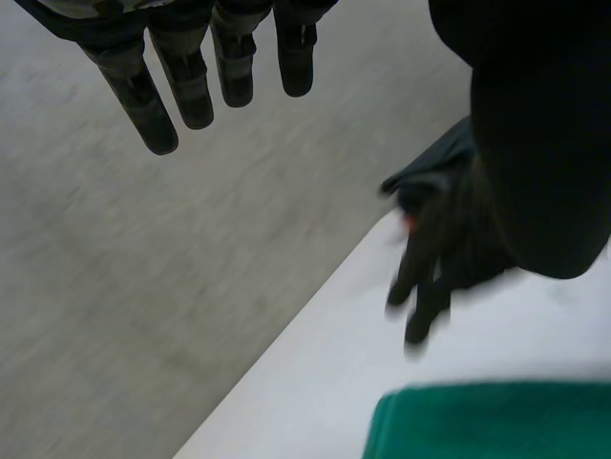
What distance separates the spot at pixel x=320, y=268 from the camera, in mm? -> About 819 millimeters.
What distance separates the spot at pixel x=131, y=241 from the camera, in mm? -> About 620 millimeters.
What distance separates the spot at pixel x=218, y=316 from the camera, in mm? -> About 675 millimeters.
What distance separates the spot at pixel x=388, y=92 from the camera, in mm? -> About 1072 millimeters.
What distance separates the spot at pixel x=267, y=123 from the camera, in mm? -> About 819 millimeters.
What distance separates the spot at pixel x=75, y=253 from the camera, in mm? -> About 573 millimeters.
